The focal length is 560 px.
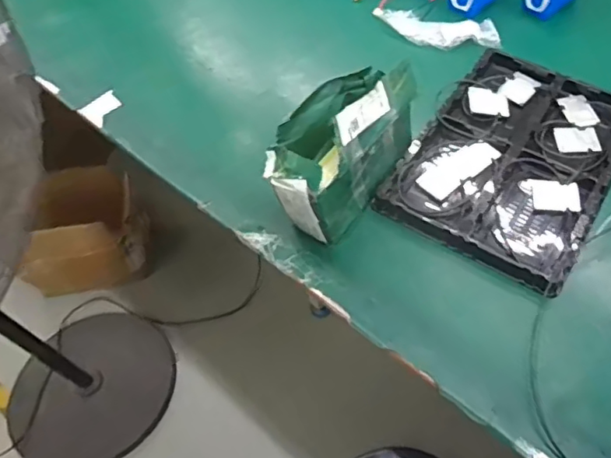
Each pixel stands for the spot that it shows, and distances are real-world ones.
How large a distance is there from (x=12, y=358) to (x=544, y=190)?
4.778 feet

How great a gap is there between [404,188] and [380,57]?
37.4 centimetres

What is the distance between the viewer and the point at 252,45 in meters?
1.329

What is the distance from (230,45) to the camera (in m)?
1.341

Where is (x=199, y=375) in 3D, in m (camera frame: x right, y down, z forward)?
(-0.264, 0.387, 1.609)

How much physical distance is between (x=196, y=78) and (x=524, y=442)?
984 millimetres

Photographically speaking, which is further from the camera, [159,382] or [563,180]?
[159,382]

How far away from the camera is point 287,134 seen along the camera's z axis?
92.8 cm

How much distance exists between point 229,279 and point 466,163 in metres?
0.881

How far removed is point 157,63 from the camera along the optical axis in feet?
4.380

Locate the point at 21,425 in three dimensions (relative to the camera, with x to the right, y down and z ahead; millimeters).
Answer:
(-673, 476, 1577)

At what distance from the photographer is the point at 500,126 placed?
1.045 meters

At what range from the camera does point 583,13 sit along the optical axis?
1.346m

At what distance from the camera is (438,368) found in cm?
82.6

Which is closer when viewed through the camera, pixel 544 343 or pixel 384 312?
pixel 544 343

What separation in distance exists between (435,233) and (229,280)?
869mm

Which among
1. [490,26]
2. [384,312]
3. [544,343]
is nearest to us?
[544,343]

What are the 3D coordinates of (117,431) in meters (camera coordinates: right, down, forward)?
(-0.442, 0.492, 1.533)

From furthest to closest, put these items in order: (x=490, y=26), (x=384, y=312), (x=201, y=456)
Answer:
(x=201, y=456) → (x=490, y=26) → (x=384, y=312)

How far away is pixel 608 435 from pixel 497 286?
0.863 feet

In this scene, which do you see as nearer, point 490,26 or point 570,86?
point 570,86

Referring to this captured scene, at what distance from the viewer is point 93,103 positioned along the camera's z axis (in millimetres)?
1187

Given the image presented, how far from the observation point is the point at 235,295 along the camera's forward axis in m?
1.666
